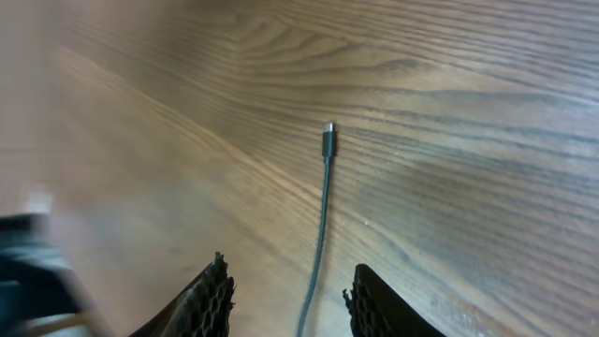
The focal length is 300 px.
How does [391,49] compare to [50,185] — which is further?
[50,185]

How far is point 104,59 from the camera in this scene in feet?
1.55

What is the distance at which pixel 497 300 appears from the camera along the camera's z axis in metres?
0.19

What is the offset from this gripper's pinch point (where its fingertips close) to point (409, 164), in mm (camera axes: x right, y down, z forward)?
(79, -37, 119)

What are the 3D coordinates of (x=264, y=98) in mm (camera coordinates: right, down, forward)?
(-31, -64, 287)

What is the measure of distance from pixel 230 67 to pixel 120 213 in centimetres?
31.7

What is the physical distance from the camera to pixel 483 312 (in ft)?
0.63

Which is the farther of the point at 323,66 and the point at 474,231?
the point at 323,66

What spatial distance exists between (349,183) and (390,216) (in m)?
0.04

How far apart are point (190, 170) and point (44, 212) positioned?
0.57 m

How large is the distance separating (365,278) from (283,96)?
216 mm

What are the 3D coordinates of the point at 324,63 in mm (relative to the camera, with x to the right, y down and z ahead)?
(22, -84, 247)

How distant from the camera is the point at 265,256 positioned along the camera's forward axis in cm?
29.9

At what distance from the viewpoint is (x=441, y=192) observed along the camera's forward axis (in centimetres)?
20.3

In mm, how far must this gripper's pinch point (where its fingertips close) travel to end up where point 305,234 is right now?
176

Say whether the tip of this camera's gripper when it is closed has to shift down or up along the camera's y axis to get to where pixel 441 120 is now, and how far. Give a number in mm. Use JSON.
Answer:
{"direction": "up", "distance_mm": 66}

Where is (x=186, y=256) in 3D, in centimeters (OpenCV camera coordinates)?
(-13.7, 11.2, 37.6)

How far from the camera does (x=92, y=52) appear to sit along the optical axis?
49.6 centimetres

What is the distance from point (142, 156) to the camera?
422mm

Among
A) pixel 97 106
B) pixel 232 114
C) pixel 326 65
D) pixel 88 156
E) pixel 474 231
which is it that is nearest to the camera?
pixel 474 231

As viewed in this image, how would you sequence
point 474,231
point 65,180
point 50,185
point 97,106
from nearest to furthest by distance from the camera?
1. point 474,231
2. point 97,106
3. point 65,180
4. point 50,185

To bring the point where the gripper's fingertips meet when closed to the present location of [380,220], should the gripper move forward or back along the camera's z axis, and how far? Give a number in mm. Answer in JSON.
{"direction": "forward", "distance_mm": 134}

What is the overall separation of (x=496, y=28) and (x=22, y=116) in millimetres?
776

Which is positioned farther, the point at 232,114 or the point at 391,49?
the point at 232,114

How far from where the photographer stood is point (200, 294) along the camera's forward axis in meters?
0.07

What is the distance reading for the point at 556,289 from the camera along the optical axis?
0.17 m

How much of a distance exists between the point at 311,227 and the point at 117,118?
0.37 metres
